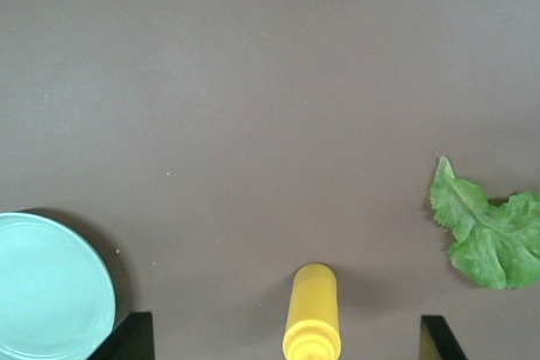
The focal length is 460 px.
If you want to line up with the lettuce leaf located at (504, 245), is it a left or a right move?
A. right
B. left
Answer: A.
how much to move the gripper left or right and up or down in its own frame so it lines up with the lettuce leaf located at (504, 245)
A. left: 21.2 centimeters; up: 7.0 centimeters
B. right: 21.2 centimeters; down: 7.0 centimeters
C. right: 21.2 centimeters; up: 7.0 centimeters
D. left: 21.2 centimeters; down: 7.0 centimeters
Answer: B.
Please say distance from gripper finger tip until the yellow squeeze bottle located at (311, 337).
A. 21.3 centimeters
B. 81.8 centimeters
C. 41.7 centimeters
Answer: A.
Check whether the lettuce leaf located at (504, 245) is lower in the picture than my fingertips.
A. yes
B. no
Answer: B.
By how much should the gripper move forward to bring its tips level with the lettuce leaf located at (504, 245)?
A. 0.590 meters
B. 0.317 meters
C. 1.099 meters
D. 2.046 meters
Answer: B.
